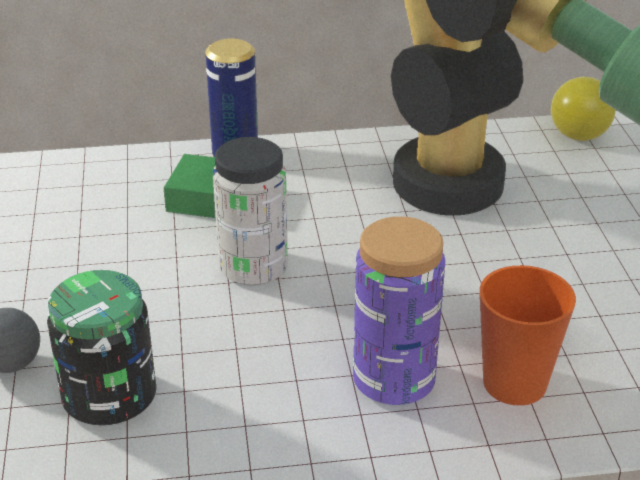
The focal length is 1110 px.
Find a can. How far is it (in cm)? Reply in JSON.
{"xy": [231, 91], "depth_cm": 118.9}
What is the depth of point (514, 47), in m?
1.120
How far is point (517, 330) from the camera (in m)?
0.879
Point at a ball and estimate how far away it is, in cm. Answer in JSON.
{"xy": [581, 109], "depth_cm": 124.5}
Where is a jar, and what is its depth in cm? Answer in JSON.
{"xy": [101, 347], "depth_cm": 86.3}
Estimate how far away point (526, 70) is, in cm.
167.5
